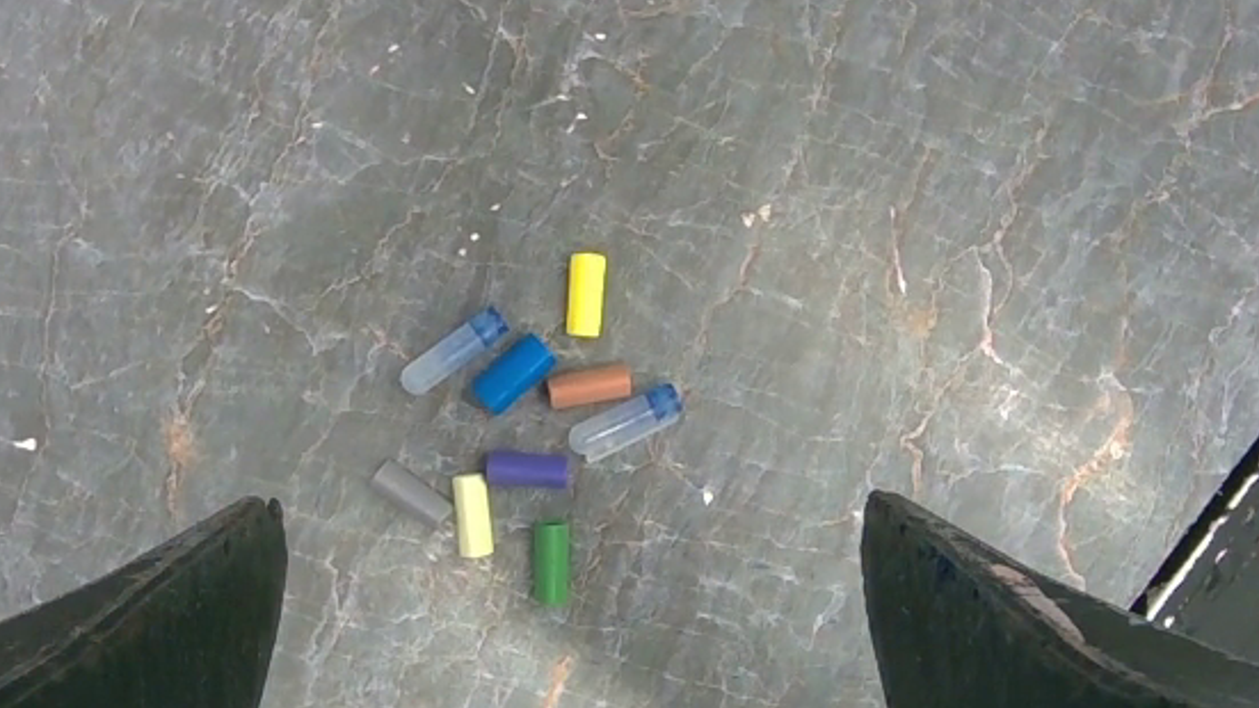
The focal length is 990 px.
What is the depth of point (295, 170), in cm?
37.0
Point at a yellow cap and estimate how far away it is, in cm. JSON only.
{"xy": [590, 263], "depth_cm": 36.8}
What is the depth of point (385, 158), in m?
0.37
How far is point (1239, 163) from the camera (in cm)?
38.4
